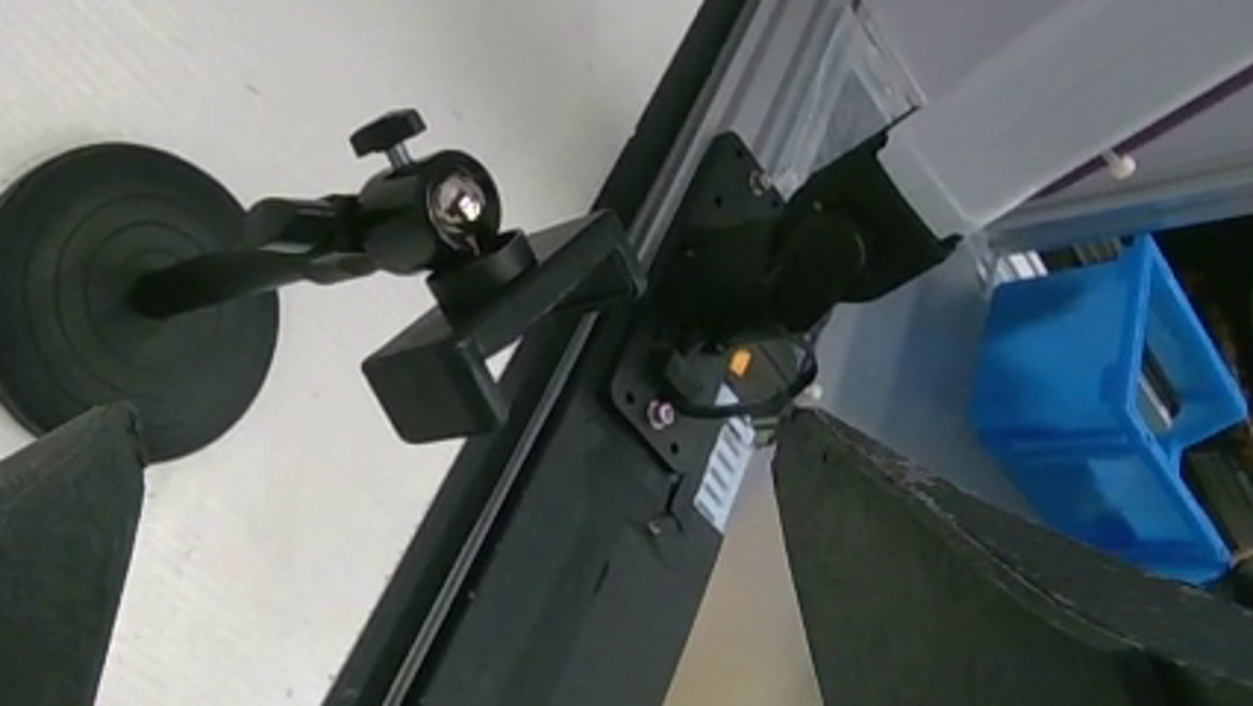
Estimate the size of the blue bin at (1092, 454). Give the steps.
Physical size ≈ 25.0 cm
Edges: (1032, 281), (1209, 580)
Apparent size = √((1209 - 1032)² + (580 - 281)²) = 347 px
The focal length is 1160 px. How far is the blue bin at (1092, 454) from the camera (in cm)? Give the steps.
Depth = focal length · physical size / apparent size = 1160 · 25.0 / 347 = 83.6 cm
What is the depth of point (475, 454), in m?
0.508
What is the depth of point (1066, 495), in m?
0.835
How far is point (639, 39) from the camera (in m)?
0.631
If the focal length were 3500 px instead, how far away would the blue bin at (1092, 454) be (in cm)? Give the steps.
Depth = focal length · physical size / apparent size = 3500 · 25.0 / 347 = 252.2 cm
